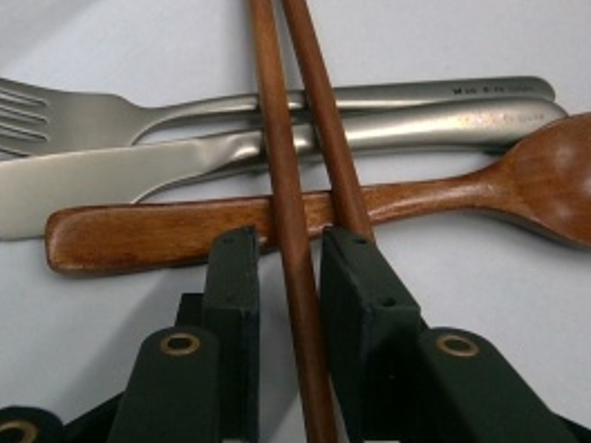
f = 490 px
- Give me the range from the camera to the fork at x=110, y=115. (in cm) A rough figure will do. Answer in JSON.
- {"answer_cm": 13}
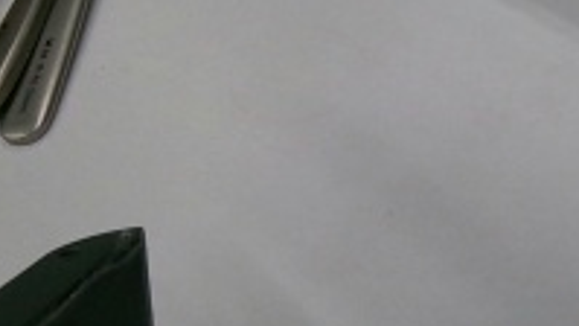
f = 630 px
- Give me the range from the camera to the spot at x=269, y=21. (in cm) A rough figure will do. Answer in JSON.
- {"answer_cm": 20}
